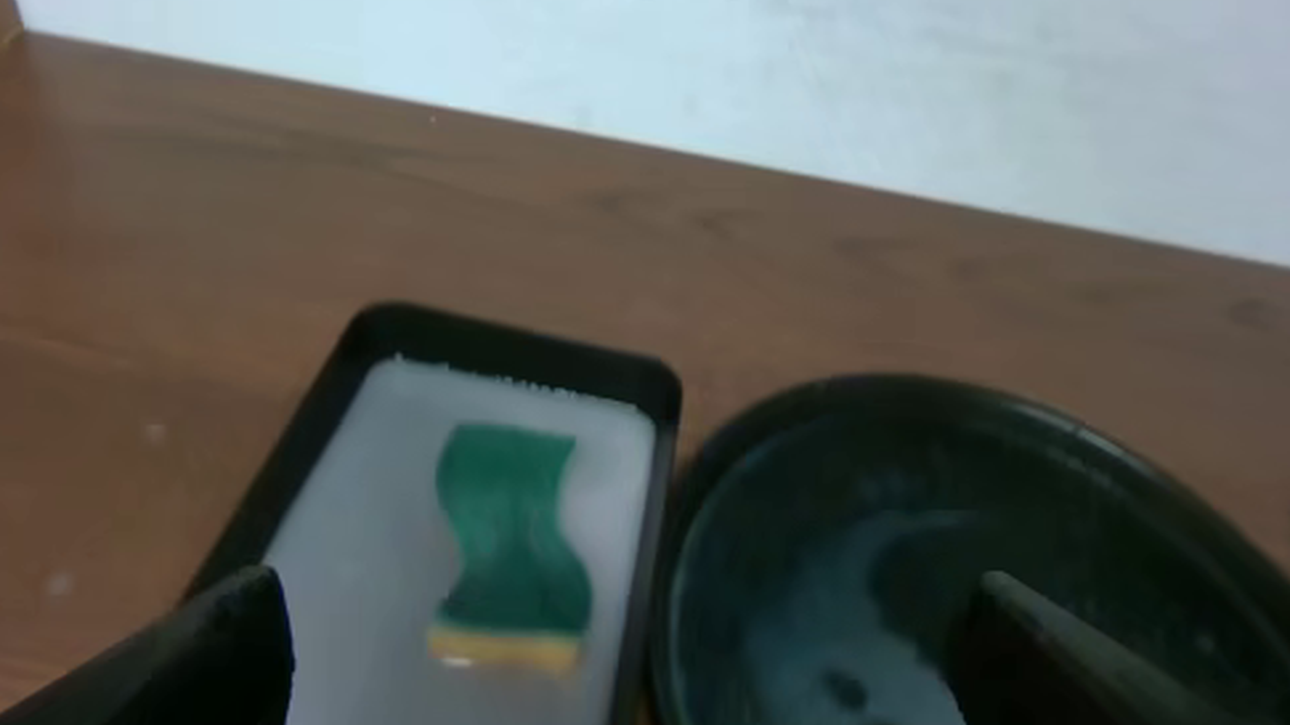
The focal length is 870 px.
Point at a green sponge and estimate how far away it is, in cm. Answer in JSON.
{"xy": [516, 609], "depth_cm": 36.8}
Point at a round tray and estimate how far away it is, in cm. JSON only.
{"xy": [887, 484], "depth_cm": 49.0}
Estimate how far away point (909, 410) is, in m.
0.534
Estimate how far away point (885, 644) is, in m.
0.416
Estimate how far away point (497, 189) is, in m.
0.662
